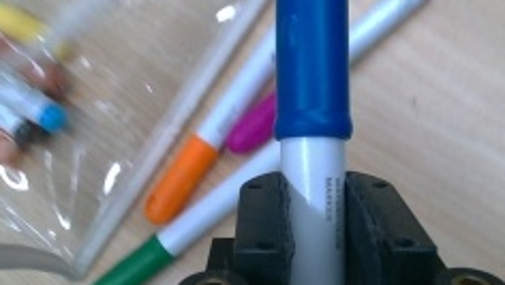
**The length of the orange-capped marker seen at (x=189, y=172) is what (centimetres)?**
4.8

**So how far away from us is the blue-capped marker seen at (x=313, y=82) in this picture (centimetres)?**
10.4

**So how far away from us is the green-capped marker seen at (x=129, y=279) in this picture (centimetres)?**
22.0

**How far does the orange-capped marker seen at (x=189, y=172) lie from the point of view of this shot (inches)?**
9.0

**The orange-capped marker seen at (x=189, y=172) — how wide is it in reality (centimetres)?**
1.7

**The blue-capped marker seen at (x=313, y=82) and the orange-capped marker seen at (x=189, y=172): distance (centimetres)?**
13.5

